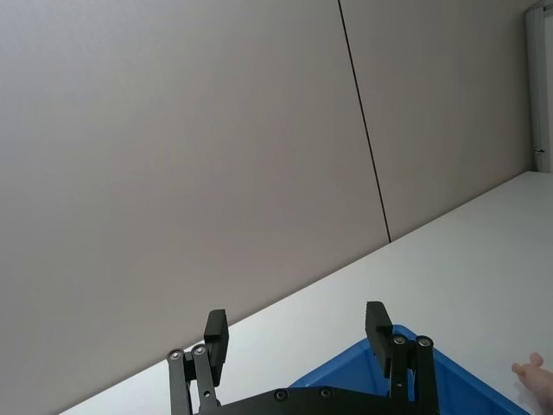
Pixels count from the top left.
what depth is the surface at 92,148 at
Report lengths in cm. About 45.7cm
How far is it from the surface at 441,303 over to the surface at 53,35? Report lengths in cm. About 62.3cm
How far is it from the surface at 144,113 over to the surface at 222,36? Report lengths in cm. About 16.1cm
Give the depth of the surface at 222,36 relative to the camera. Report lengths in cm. About 50.0cm
